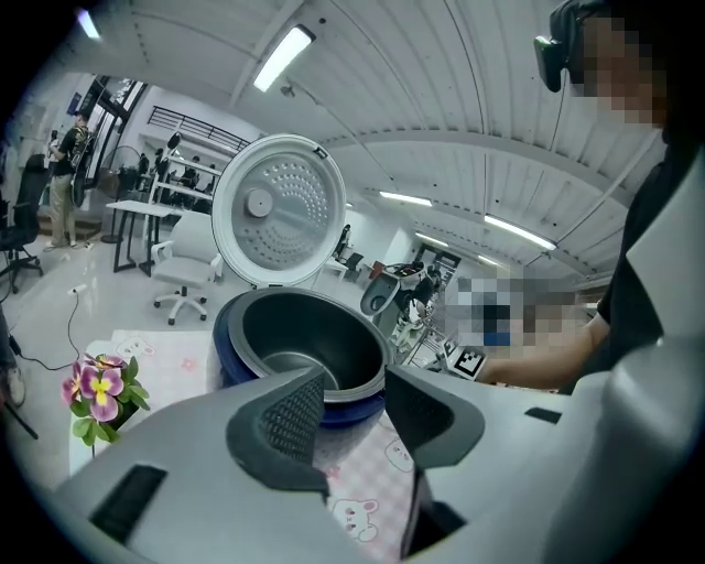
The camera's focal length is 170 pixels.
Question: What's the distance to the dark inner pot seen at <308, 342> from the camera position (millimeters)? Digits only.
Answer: 342

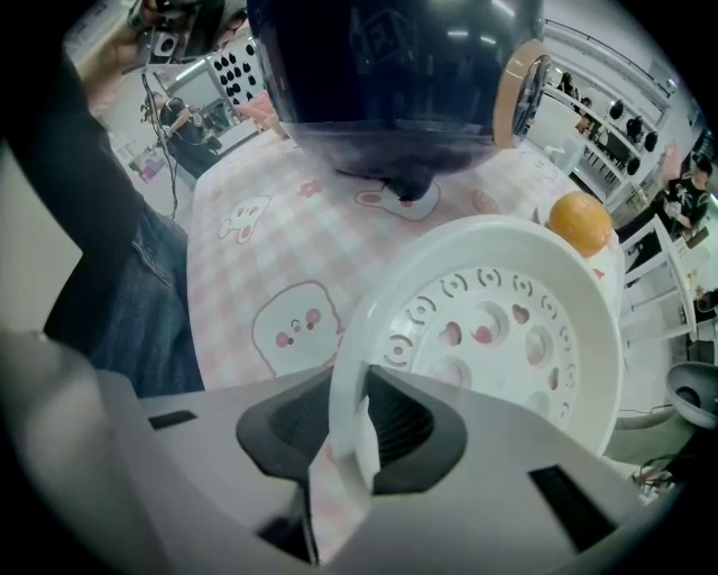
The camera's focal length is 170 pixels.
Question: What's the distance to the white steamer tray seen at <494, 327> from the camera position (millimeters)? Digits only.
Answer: 122

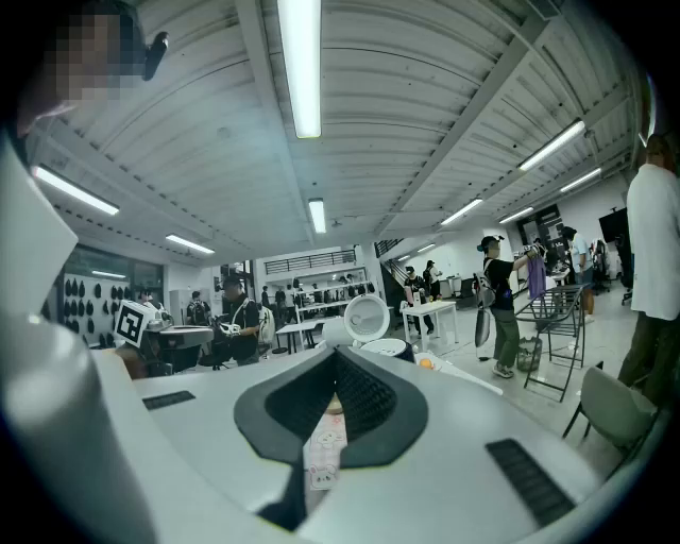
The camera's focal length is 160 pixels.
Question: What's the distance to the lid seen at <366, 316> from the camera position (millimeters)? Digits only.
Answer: 879

